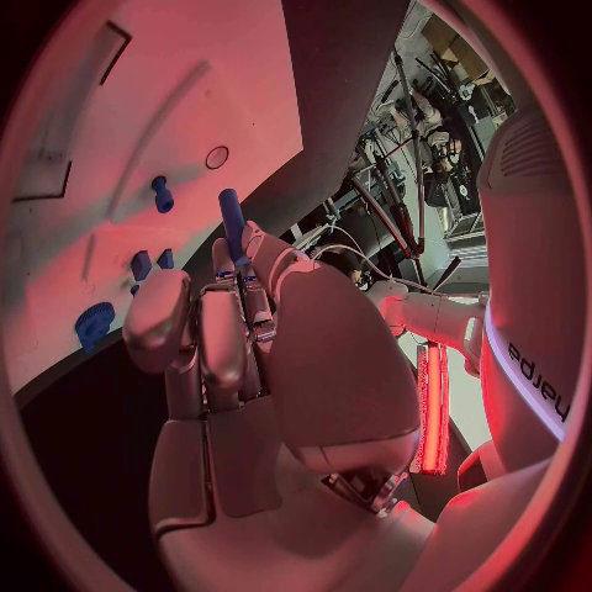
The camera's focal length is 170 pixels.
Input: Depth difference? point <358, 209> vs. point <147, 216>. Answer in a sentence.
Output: The gap is 50.6 inches.
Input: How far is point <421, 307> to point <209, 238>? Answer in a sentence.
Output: They're about 18.2 inches apart.
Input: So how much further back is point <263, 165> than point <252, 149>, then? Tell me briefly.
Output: Roughly 1.5 inches.
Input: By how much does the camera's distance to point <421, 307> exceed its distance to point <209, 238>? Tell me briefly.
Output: Roughly 3.2 inches farther from the camera.
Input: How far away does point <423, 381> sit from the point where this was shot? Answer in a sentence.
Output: It's about 18.6 inches away.
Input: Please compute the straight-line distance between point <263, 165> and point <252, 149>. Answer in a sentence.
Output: It comes to 1.6 inches.
